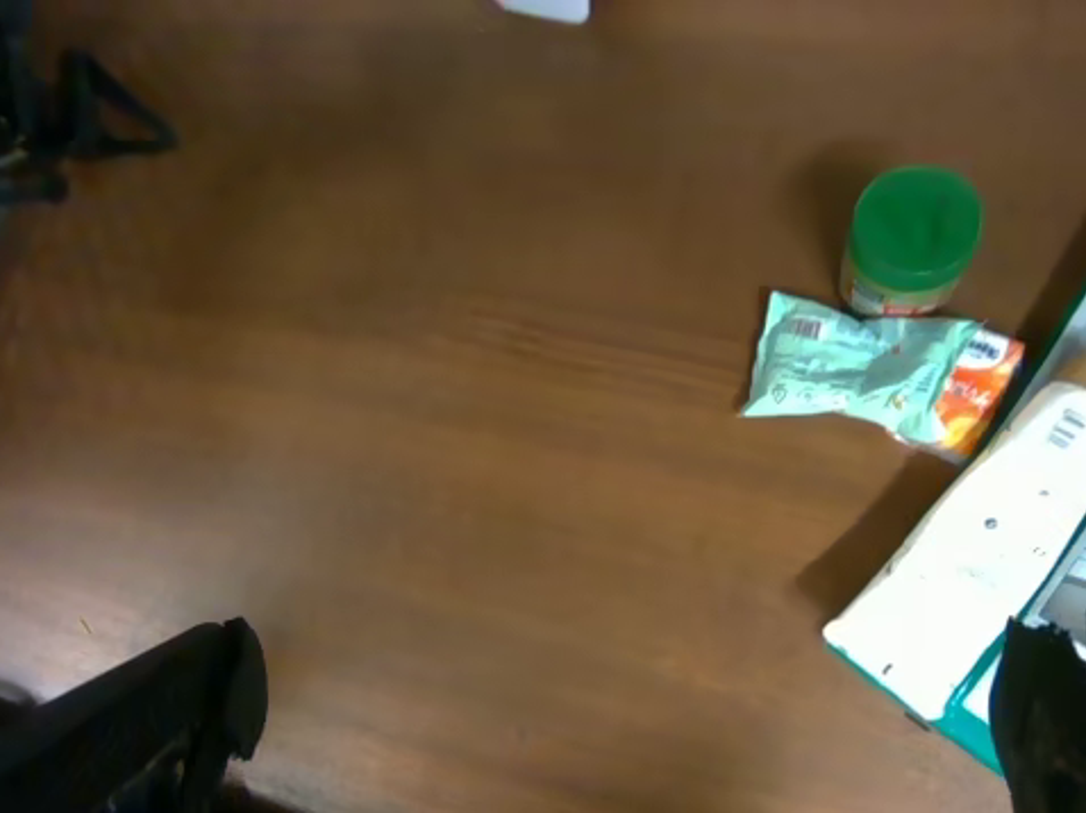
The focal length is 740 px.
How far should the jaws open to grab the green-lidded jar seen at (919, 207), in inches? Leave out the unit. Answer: 2.4
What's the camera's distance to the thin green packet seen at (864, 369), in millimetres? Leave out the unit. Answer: 427
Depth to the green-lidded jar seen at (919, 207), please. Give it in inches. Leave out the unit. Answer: 15.5
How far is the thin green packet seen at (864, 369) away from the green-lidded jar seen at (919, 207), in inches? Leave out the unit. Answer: 3.7
